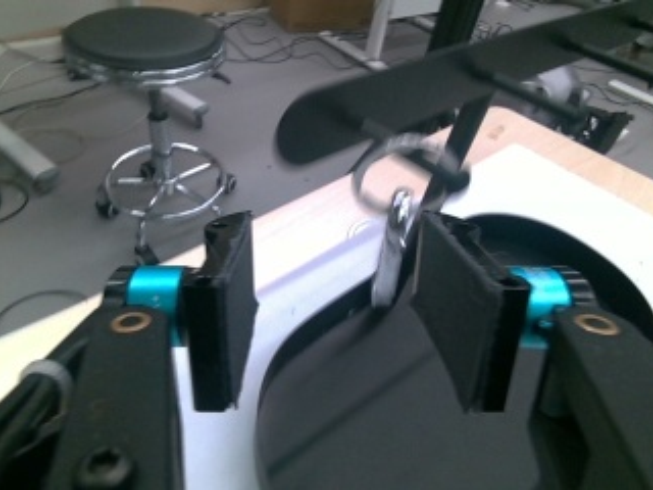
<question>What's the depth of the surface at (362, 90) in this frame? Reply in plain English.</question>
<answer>The surface at (362, 90) appears at a camera distance of 13.1 cm.</answer>
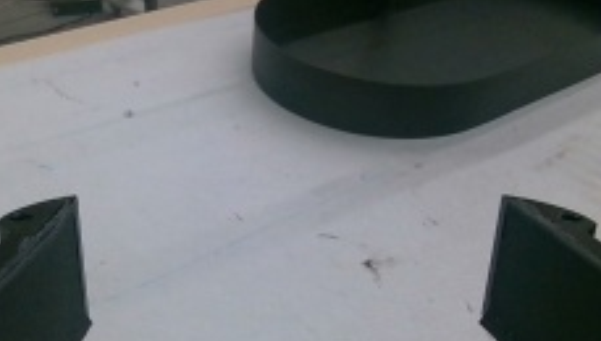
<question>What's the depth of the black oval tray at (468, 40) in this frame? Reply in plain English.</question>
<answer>The black oval tray at (468, 40) appears at a camera distance of 41.1 cm.</answer>
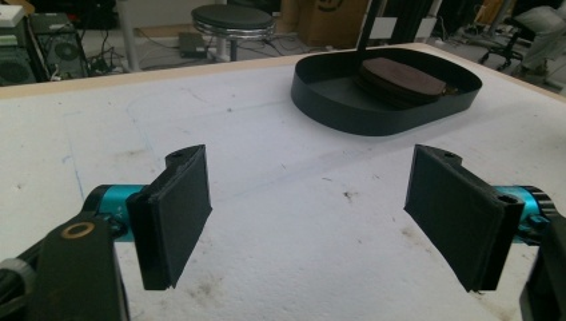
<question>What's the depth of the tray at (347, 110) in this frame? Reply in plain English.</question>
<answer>The tray at (347, 110) appears at a camera distance of 28.9 cm.</answer>
